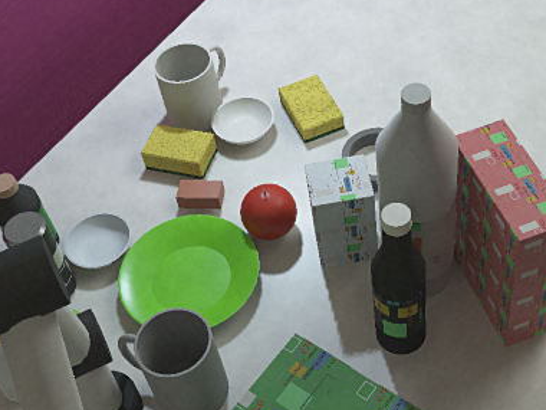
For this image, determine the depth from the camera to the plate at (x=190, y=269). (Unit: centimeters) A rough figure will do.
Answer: 119 centimeters
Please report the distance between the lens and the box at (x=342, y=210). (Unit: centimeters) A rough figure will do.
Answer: 108 centimeters
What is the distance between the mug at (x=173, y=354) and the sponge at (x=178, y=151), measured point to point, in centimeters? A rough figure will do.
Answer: 31 centimeters
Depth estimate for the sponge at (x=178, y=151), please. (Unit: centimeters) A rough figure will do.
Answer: 128 centimeters
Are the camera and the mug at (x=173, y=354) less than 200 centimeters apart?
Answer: yes
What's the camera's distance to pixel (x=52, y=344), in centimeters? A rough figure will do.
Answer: 74 centimeters
